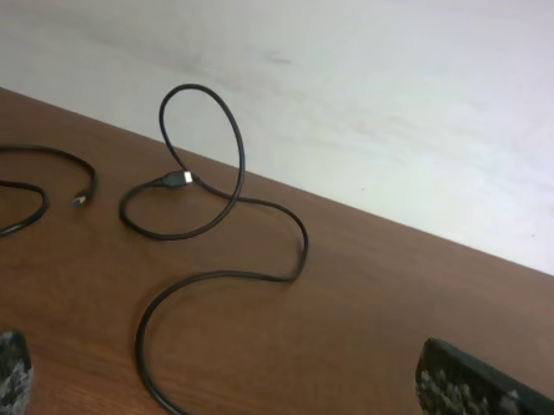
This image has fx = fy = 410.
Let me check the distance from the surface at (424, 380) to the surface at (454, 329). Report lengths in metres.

0.406 m

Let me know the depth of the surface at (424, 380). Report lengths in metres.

0.098 m

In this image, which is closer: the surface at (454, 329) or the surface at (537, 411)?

the surface at (537, 411)

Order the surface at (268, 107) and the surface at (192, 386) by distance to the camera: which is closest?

the surface at (192, 386)

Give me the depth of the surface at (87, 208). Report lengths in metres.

0.411 m

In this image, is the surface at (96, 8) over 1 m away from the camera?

no

